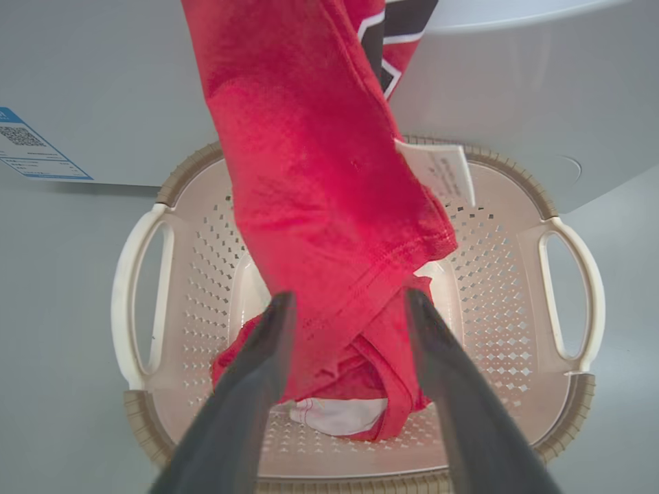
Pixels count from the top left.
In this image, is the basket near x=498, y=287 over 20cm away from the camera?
Yes.

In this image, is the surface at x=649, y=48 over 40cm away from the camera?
No.

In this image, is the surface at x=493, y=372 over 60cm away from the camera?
No.

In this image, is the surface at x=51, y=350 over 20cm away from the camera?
Yes.

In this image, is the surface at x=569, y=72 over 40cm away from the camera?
No.

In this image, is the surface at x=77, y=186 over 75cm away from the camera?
No.

